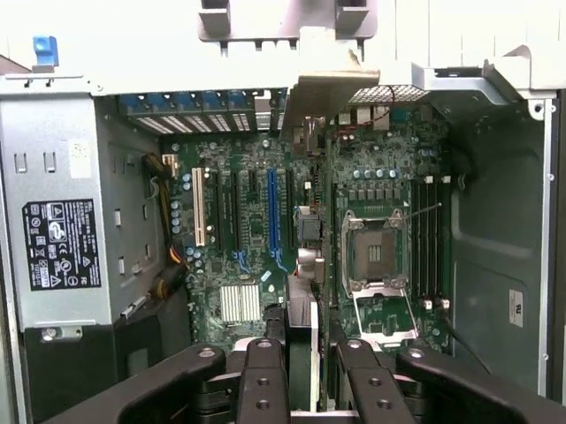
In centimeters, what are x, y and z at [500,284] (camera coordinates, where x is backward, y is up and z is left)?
(-32.7, -6.5, -20.7)

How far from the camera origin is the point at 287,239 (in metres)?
0.398

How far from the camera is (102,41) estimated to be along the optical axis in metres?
0.393

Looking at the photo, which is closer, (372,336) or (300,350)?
(300,350)

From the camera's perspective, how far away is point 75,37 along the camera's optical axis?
0.391 metres

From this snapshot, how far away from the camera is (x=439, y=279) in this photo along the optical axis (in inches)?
16.10

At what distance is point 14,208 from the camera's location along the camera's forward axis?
0.244m

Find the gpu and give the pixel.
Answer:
[304,257]

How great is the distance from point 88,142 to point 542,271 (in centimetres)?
34.8

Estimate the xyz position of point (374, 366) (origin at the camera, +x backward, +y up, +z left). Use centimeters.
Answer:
(-9.6, -4.2, -2.6)

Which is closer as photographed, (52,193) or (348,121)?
(52,193)

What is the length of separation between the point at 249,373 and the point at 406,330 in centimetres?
32.9

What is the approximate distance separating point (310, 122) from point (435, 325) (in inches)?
14.71

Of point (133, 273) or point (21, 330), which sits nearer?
point (21, 330)

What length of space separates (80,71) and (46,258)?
135mm

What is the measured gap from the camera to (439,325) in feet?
1.364

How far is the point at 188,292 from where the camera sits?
399mm

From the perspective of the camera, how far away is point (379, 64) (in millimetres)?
243
